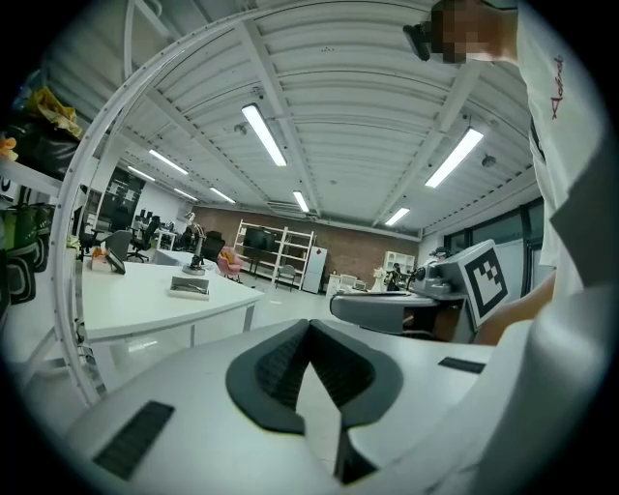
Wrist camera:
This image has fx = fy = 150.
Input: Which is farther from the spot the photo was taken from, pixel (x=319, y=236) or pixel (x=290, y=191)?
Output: Pixel (x=319, y=236).
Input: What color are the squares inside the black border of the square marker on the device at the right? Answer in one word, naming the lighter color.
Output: White
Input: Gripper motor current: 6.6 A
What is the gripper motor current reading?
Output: 6.6 A
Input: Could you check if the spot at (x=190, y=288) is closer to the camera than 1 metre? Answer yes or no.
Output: Yes.
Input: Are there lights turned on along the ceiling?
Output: Yes, several are on.
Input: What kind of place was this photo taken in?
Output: A large indoor workspace
